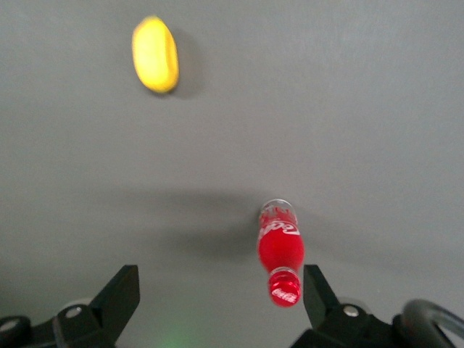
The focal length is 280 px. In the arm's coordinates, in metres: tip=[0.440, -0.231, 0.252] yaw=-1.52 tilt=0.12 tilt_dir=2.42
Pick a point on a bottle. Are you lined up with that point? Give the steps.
Bottle: at (280, 250)
Spot straight below the gripper: (243, 174)
Gap right in the image ≈ 0.044 m
Gap up in the image ≈ -0.043 m
Image right, in the arm's axes = (cos(yaw), sin(yaw)) = (cos(-1.52), sin(-1.52)) = (0.051, -0.999)
Image up, in the arm's axes = (-sin(yaw), cos(yaw)) = (0.999, 0.051)
Move = gap right · image right + gap up · image up = 0.044 · (0.051, -0.999) + (-0.043) · (0.999, 0.051) = (-0.041, -0.046) m
New position = tip + move = (0.440, -0.231) + (-0.041, -0.046) = (0.399, -0.277) m
Length of the move = √((-0.041)² + (-0.046)²) = 0.062 m
Lined up (within 0.02 m)? 0.062 ≥ 0.02, so no
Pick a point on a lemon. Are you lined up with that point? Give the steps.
Lemon: at (156, 54)
Spot straight below the gripper: (243, 174)
Gap right in the image ≈ -0.098 m
Gap up in the image ≈ 0.155 m
Image right, in the arm's axes = (cos(yaw), sin(yaw)) = (cos(-1.52), sin(-1.52)) = (0.051, -0.999)
Image up, in the arm's axes = (-sin(yaw), cos(yaw)) = (0.999, 0.051)
Move = gap right · image right + gap up · image up = -0.098 · (0.051, -0.999) + 0.155 · (0.999, 0.051) = (0.150, 0.106) m
New position = tip + move = (0.440, -0.231) + (0.150, 0.106) = (0.590, -0.125) m
Length of the move = √(0.150² + 0.106²) = 0.184 m
Lined up (within 0.02 m)? 0.184 ≥ 0.02, so no
